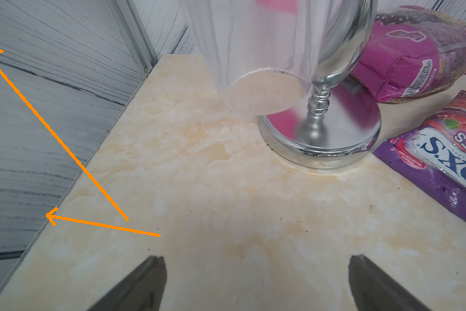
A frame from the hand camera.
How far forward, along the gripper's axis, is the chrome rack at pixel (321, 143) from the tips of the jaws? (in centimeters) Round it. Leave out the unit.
11
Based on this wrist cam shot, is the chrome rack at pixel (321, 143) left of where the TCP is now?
no
